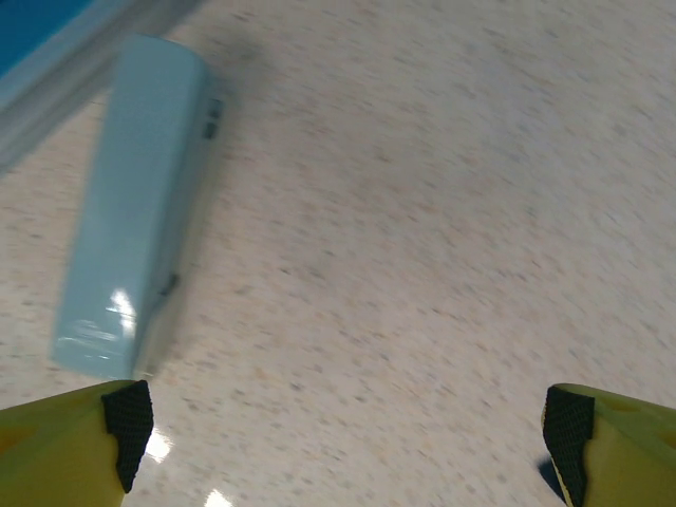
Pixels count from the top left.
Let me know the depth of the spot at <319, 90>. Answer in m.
0.231 m
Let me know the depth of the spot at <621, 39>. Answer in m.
0.251 m
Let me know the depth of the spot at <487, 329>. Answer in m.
0.232 m
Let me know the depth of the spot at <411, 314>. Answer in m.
0.228 m
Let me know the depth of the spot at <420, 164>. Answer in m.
0.234 m
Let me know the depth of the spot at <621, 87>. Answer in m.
0.249 m
